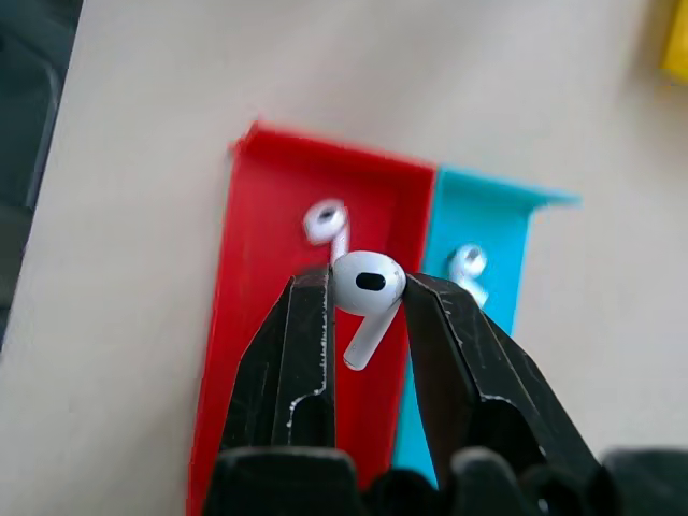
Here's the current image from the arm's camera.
distance from camera to the spot at (275, 211) (centimeters): 17.1
the red tray seen at (258, 280) depth value (centimeters): 17.1
the spot at (226, 54) camera distance (centimeters): 16.4
the spot at (76, 120) depth (from camera) (centimeters): 15.0
camera depth of the spot at (149, 227) (centimeters): 16.0
measured depth of the spot at (636, 112) (centimeters): 22.4
